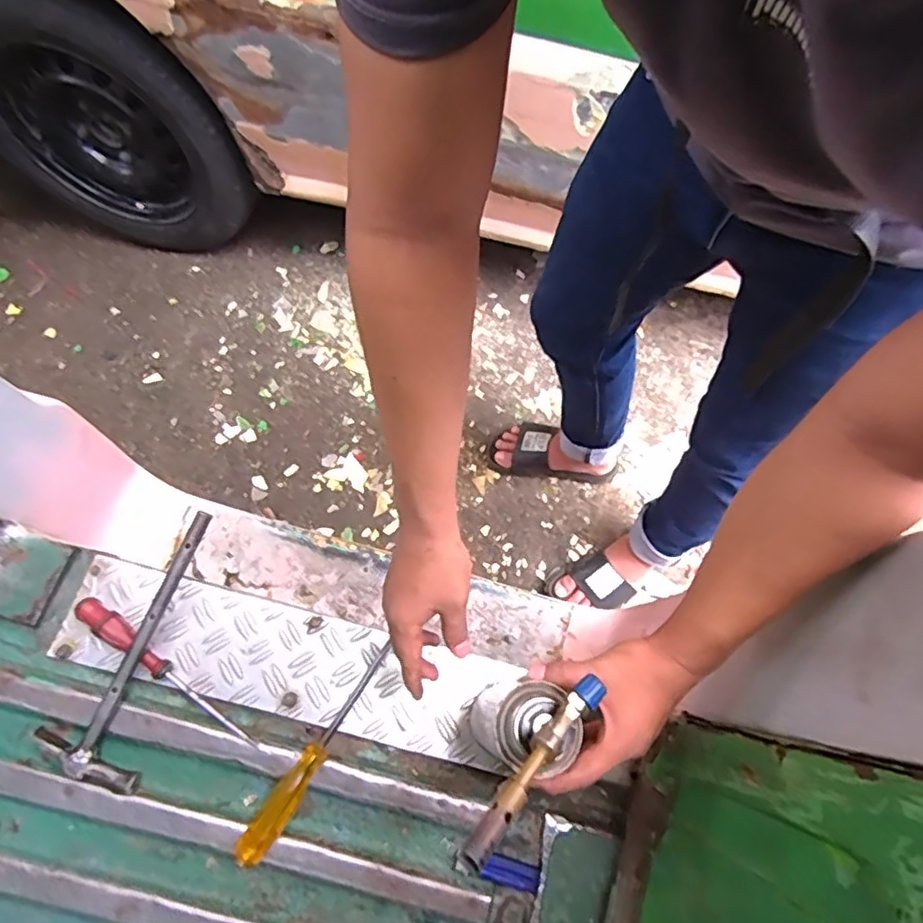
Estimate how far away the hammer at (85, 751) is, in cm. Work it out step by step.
Opposite edges: (199, 512), (122, 794)
True span parallel to the image plane ≈ 27.6 cm
Span in pixels = √((199 − 122)² + (794 − 512)²) = 292 px
Focal length ≈ 610 px
Depth = focal length × true span / span in pixels = 610 × 27.6 / 292 = 57.7 cm
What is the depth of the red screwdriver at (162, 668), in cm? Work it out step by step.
Opposite edges: (73, 612), (254, 742)
True span parallel to the image plane ≈ 21.4 cm
Span in pixels = √((254 − 73)² + (742 − 612)²) = 223 px
Depth = focal length × true span / span in pixels = 610 × 21.4 / 223 = 58.5 cm
